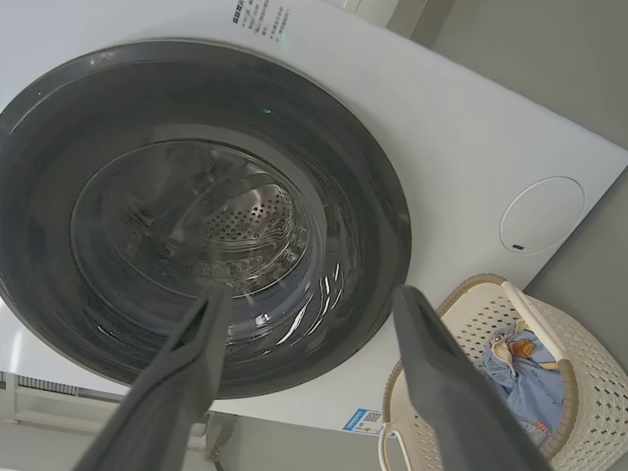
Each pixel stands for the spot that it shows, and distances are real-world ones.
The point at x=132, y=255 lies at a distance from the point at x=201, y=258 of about 9 cm.
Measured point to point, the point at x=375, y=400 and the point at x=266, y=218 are 36 cm apart.
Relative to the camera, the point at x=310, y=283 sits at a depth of 53 cm.
